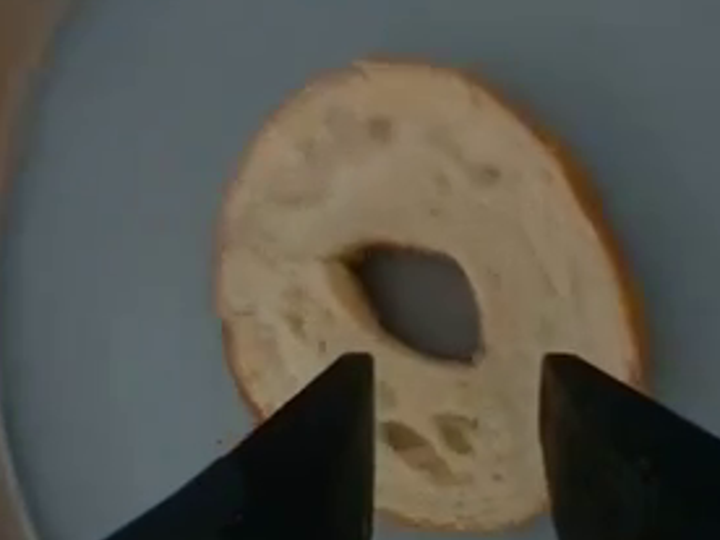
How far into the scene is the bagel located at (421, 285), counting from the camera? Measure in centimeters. 19.9cm
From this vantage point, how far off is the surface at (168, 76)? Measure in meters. 0.242m
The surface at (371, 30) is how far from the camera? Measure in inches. 8.5in
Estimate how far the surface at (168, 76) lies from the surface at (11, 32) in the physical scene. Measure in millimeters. 70mm
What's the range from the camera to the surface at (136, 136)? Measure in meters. 0.247m
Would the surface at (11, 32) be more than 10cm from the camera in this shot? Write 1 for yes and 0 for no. 1
